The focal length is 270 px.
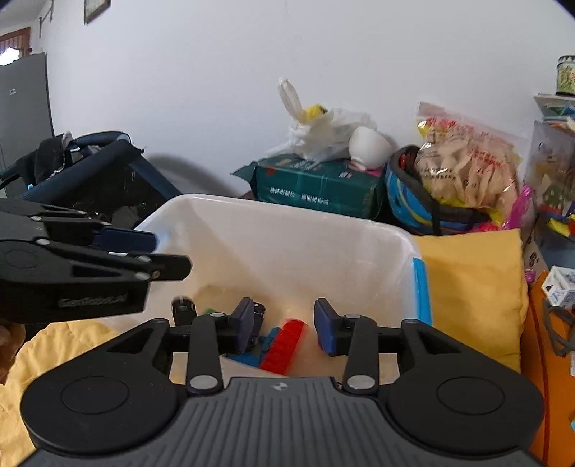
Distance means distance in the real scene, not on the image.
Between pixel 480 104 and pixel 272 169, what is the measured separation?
471 mm

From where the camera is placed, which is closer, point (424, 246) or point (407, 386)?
point (407, 386)

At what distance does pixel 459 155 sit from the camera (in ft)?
1.209

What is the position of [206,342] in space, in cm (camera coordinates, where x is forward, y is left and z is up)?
(7.6, 2.4, -3.1)

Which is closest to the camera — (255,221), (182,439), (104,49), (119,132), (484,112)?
(182,439)

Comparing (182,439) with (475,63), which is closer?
(182,439)

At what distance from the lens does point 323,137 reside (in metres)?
0.500

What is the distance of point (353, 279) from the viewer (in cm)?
27.1

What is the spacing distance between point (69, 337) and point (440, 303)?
1.587ft

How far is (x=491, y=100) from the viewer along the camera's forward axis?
373mm

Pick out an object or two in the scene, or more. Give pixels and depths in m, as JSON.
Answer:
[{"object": "long red brick", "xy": [284, 345], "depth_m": 0.257}, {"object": "yellow cloth", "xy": [471, 287], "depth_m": 0.291}]

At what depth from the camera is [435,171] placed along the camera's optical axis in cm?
38.0

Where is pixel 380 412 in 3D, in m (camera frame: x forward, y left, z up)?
(0.044, -0.019, -0.035)

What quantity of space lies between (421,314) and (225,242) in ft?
0.717

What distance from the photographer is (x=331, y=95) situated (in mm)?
550

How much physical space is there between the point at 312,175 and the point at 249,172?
14.6cm

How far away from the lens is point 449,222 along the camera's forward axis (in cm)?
39.1

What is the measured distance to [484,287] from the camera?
11.08 inches
